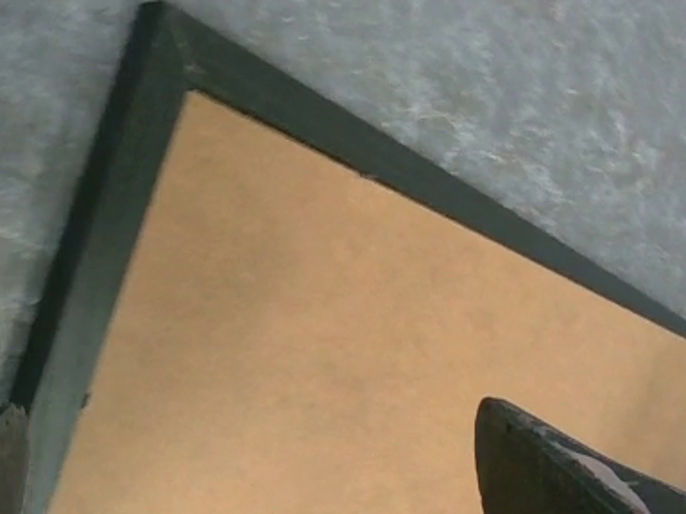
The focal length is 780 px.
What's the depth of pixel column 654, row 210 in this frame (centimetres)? Roughly 43.4 centimetres from the viewpoint.
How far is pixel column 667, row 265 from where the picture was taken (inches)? Its depth is about 18.1 inches.
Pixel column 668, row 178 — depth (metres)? Maybe 0.439 metres.
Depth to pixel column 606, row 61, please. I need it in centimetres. Its depth is about 37.2 centimetres.
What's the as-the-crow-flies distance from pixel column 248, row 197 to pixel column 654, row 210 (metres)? Looks like 0.280 metres.
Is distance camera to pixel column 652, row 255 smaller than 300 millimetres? No.
